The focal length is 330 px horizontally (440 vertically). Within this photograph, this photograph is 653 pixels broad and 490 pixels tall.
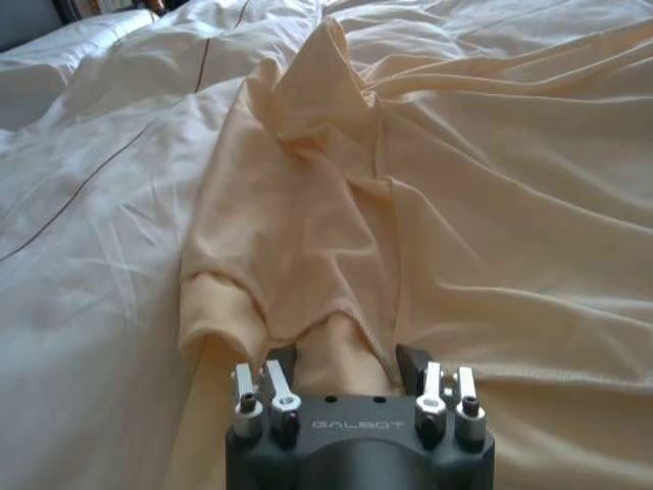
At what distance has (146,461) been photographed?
0.524 feet

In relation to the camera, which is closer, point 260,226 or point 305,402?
point 305,402

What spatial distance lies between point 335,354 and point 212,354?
3.02 inches

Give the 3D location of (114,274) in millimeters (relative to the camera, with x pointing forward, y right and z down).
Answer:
(210, -138, 12)

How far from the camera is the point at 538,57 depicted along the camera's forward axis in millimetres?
411

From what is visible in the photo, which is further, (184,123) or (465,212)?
(184,123)

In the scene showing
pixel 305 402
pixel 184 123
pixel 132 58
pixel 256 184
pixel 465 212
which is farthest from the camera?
pixel 132 58

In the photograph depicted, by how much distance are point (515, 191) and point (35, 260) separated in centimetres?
34.7

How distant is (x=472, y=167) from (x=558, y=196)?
0.067 m

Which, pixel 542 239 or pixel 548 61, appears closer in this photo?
pixel 542 239

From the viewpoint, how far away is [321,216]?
29.0 centimetres

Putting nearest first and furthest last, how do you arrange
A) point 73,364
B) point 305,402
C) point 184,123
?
point 305,402, point 73,364, point 184,123

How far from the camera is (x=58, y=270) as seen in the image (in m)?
0.205

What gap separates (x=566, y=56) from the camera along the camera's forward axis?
0.391m

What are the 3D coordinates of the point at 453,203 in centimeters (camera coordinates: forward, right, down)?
(27.0, 9.9, -2.7)

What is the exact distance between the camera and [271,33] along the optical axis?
59.2 cm

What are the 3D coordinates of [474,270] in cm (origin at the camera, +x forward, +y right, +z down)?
(23.2, 10.0, 1.2)

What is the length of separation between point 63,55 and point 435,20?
2.953ft

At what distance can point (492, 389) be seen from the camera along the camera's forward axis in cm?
18.1

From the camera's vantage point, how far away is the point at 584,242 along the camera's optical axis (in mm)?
231

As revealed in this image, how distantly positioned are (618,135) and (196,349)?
0.375 metres

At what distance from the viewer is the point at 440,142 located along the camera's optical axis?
319mm
